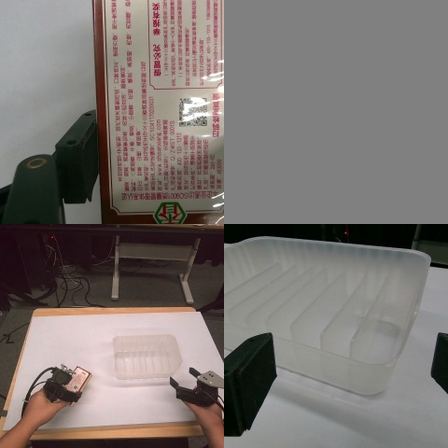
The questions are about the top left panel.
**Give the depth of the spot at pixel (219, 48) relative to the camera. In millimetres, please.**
68 millimetres

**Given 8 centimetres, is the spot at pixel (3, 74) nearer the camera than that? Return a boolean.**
false

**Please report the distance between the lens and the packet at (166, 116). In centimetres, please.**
7.4 centimetres

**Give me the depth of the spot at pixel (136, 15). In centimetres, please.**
7.0 centimetres

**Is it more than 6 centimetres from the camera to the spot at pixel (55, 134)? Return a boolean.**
true

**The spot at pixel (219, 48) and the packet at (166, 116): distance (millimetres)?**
31 millimetres

